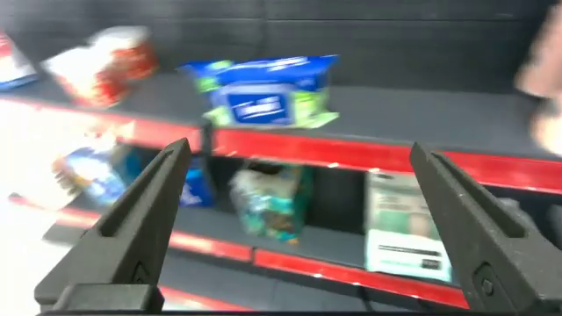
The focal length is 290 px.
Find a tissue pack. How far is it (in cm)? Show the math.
Position in the image: (264, 92)
Endpoints: (258, 59), (261, 126)
Span in pixels = √((261 - 258)² + (126 - 59)²) = 67 px
Real span ≈ 9.3 cm
Depth = focal length × real span / span in pixels = 290 × 9.3 / 67 = 40.3 cm
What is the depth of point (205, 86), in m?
0.403
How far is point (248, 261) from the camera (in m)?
0.729
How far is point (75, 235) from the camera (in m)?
1.261
